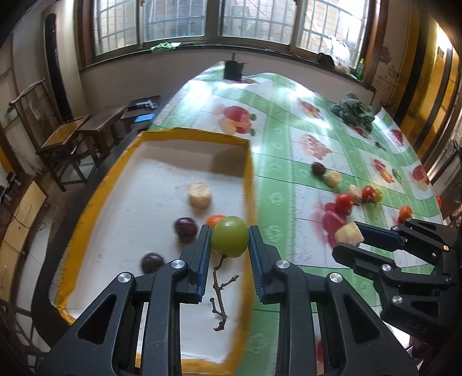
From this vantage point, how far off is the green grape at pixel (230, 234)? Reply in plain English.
The green grape at pixel (230, 234) sits 10.7 centimeters from the camera.
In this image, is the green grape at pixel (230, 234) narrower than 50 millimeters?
Yes.
